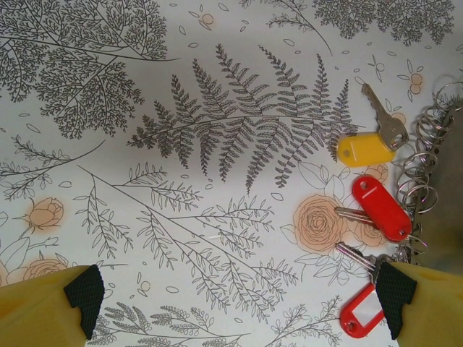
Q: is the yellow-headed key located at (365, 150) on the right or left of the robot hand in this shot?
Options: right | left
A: right
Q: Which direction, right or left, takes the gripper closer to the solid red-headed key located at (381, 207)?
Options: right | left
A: right
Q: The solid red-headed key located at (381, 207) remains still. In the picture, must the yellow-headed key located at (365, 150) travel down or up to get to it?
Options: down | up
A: down
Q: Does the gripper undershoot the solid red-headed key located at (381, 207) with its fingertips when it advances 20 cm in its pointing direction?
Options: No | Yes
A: No
